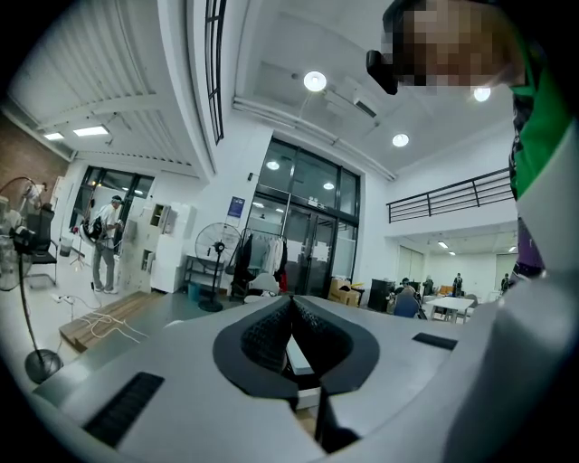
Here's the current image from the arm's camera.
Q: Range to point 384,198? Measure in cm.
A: That's 500.0 centimetres.
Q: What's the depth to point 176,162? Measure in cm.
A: Depth: 250.1 centimetres.
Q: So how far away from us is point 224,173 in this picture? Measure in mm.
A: About 2991 millimetres.
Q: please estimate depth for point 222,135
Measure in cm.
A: Looks like 289.0 centimetres.
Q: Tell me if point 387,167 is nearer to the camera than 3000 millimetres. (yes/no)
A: no
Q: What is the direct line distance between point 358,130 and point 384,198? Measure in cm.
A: Roughly 289.9 centimetres.
